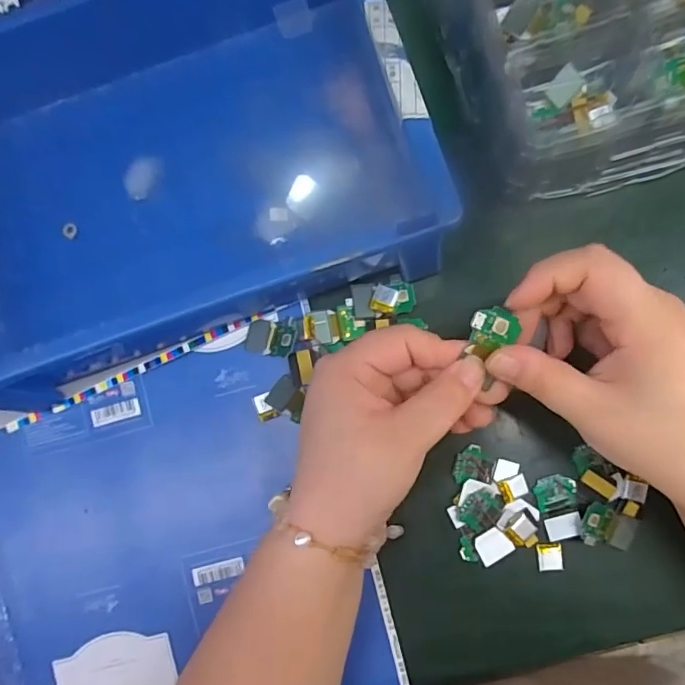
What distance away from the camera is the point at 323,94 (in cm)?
36.3

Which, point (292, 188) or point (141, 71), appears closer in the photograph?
point (292, 188)

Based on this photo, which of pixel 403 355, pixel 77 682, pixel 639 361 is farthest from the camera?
pixel 77 682

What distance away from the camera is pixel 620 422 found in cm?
21.7

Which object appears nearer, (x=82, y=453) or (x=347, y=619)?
(x=347, y=619)

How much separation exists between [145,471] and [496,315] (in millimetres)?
246

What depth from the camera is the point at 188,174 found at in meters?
0.364

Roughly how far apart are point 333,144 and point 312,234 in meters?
0.060

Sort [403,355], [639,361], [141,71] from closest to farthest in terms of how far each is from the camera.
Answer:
1. [639,361]
2. [403,355]
3. [141,71]

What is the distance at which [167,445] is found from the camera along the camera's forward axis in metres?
0.352

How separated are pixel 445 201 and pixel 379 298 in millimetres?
78

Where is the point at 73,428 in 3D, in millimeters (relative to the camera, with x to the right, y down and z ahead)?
(-169, 60, 359)

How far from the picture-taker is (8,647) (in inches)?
13.51

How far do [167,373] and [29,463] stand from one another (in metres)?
0.104

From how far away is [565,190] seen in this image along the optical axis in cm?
30.4

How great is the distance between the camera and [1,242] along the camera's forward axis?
0.381 meters

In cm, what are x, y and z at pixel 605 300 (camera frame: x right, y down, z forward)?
(11.1, -1.6, 20.7)

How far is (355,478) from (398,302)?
0.134m

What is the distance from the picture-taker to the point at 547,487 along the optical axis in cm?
29.8

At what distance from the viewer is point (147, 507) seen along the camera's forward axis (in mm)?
344

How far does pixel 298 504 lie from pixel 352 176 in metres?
0.203

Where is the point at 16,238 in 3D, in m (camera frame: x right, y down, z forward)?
(-0.206, -0.062, 0.385)

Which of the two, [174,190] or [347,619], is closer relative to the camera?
[347,619]
